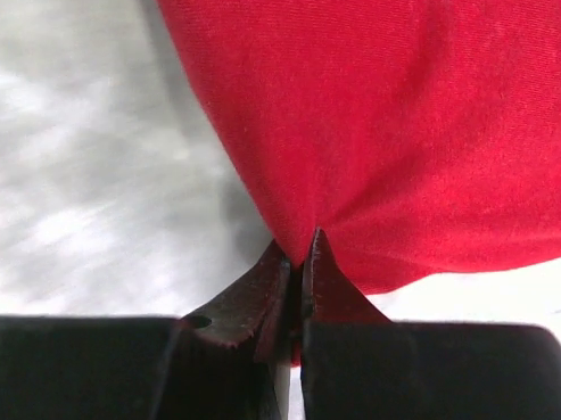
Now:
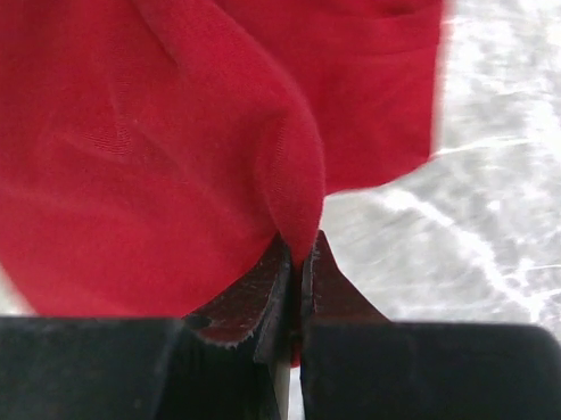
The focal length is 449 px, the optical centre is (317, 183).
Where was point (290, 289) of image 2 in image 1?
on the gripper
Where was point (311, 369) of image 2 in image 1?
on the gripper
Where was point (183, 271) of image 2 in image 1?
hidden
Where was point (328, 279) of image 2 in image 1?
on the gripper
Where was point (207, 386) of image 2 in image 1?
on the gripper
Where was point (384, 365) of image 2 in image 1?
on the gripper
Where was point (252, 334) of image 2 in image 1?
on the gripper
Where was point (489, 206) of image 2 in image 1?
out of view
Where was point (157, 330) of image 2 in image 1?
on the gripper
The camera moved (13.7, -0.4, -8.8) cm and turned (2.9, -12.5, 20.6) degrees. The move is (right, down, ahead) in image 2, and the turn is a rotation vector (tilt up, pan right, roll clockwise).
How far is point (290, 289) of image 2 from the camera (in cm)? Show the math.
In image 1: it moves with the camera, so can't triangulate
Estimated depth: about 9.4 cm
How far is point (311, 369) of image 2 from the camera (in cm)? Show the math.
In image 1: it moves with the camera, so can't triangulate
Estimated depth: about 3.2 cm
